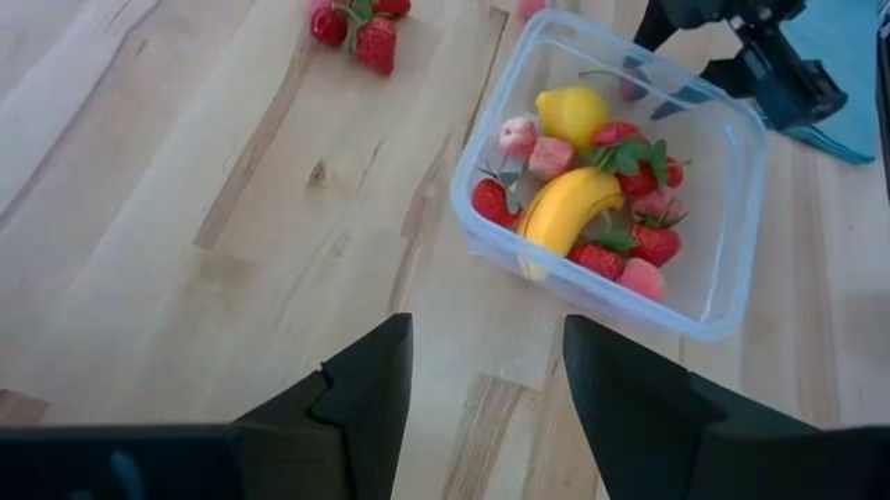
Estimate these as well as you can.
Prompt: To get closer to the lemon, which way should the gripper slide sideways in the camera's view, right or left?
A. right
B. left
Response: A

Prompt: To drag a selection box from the center of the yellow banana to the center of the lemon in top-origin pixel coordinates, would the y displacement be negative or positive?
A. positive
B. negative
Response: B

